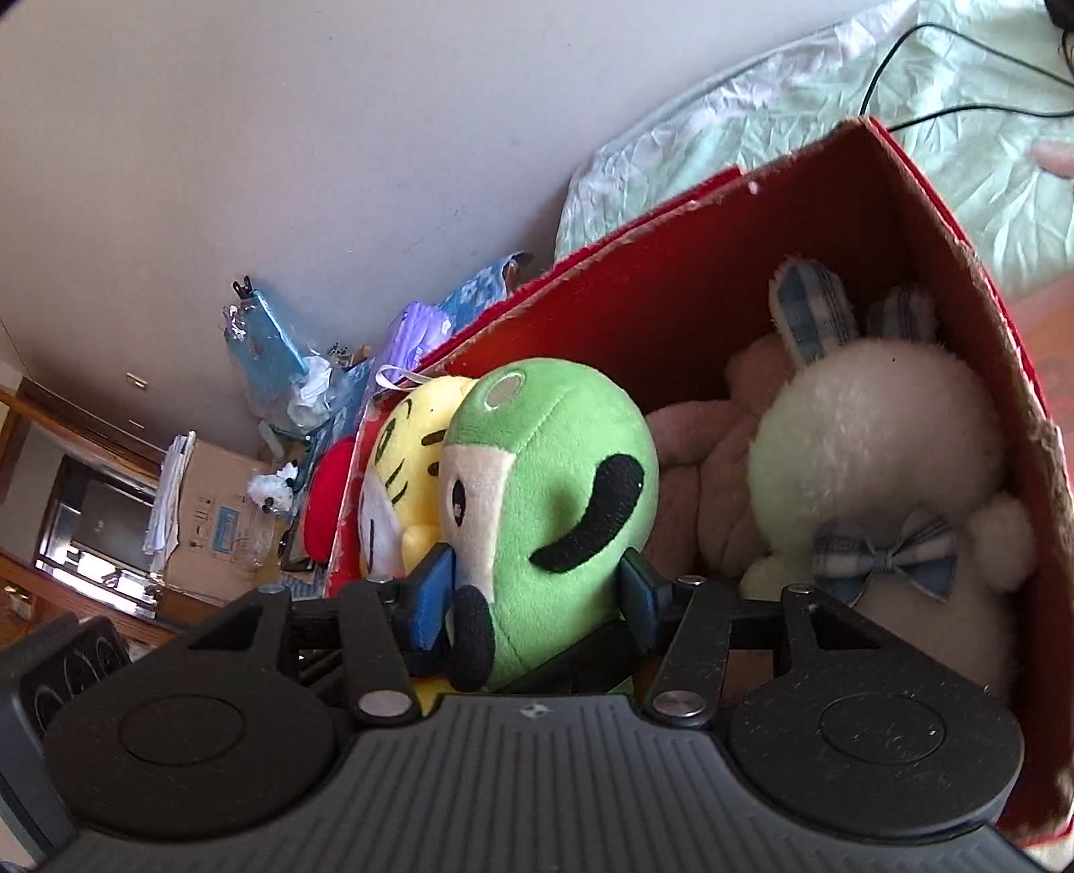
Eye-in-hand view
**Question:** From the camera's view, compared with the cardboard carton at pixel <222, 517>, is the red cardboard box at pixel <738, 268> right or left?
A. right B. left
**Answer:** A.

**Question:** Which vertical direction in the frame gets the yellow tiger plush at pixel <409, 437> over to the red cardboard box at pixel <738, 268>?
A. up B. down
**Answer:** A.

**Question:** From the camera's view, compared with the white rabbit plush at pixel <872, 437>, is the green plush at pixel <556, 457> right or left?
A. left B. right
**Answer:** A.

